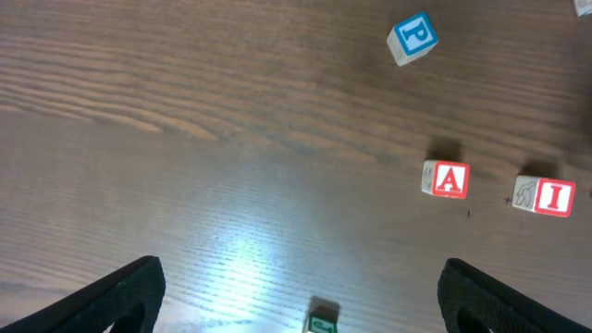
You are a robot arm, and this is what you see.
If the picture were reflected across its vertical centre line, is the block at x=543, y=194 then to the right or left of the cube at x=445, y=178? Left
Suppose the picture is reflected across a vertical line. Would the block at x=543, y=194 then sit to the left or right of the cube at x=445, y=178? Left
